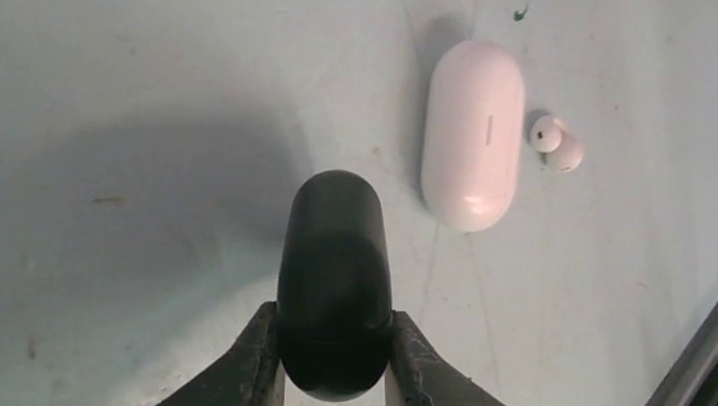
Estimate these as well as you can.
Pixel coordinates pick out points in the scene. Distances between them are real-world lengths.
Operator: Next, the distance between the spot at (282, 56) and the spot at (241, 225). Reply in plain English.
Robot: Roughly 5.0 cm.
Operator: What's the spatial distance between the spot at (218, 14) and the spot at (91, 203)? Reply in plain English.
Robot: About 6.0 cm, straight-line.
Operator: what is distance of the spot at (282, 56) to the camera
Reply in plain English.
Robot: Depth: 17.1 cm.
